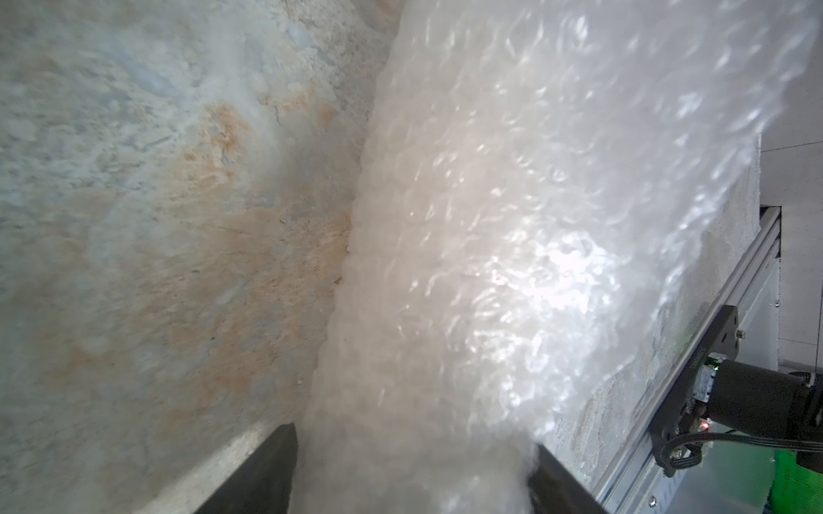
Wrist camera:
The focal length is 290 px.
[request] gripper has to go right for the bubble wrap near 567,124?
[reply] Yep.
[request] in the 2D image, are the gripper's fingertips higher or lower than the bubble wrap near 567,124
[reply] Lower.
